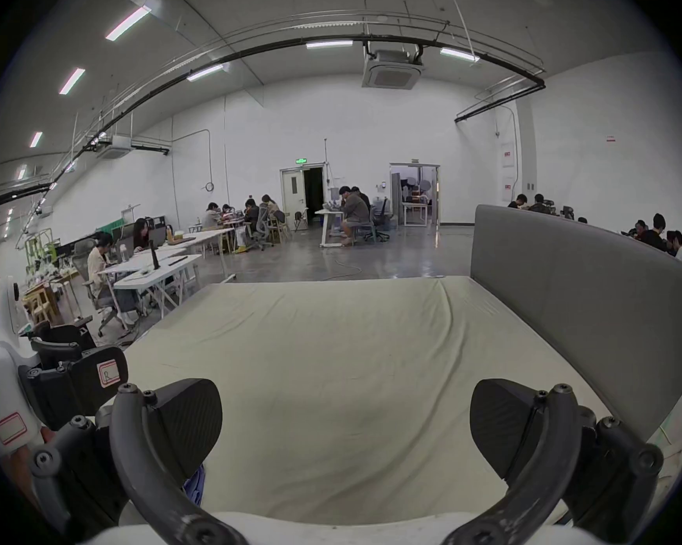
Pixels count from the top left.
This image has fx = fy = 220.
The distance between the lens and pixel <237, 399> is 0.58 meters.
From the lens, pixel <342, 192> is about 4.33 meters away.
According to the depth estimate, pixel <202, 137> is 6.14 meters from the camera.
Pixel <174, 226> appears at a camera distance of 7.26 meters.
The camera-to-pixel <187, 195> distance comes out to 6.86 meters.
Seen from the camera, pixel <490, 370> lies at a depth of 0.60 meters.
